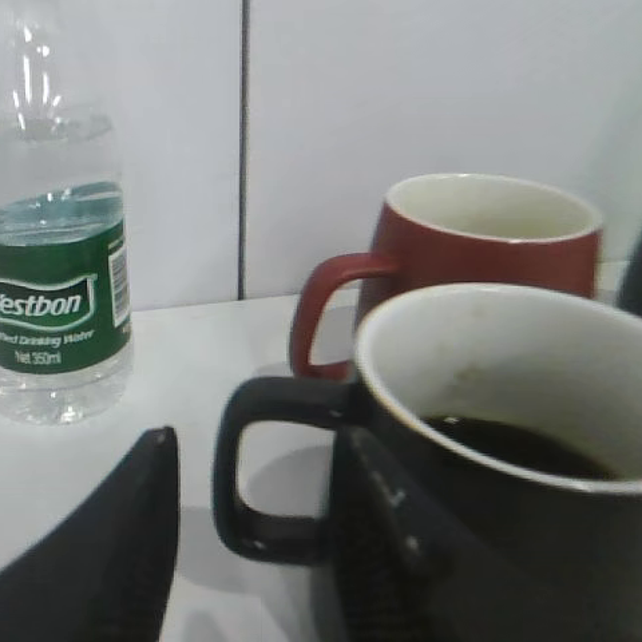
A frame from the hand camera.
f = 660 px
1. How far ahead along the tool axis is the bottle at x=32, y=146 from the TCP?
12.2 cm.
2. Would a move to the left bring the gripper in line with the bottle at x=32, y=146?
Yes.
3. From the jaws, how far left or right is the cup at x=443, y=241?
Right 6.6 cm.
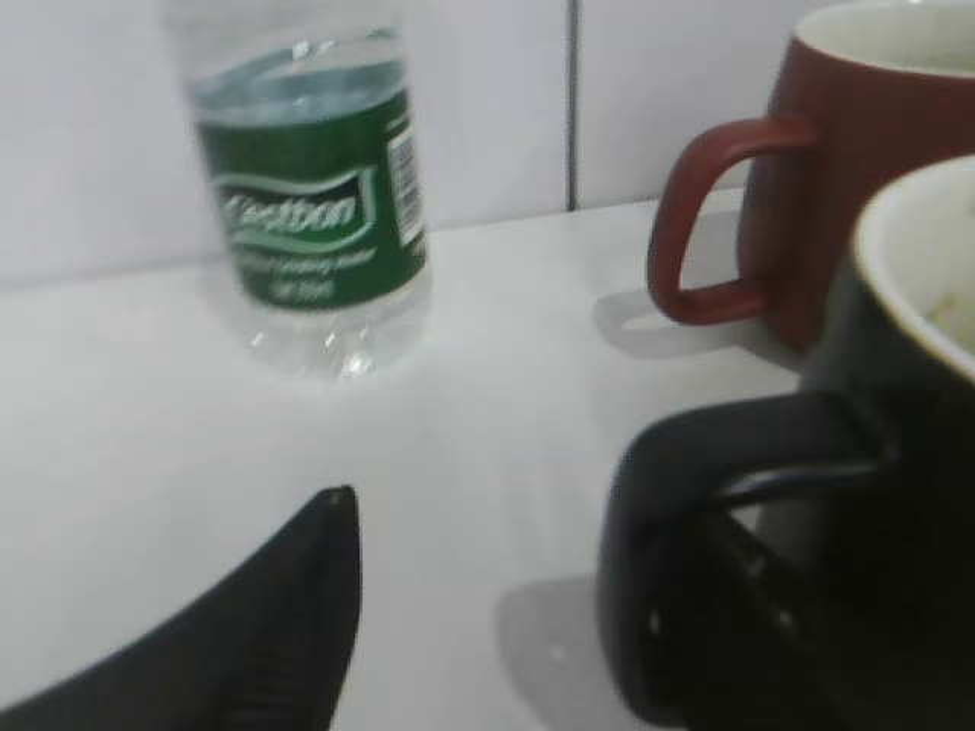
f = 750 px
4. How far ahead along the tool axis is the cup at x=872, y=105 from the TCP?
7.7 cm.
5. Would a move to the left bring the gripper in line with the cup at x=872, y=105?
No.
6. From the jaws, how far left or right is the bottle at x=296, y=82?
Left 4.7 cm.
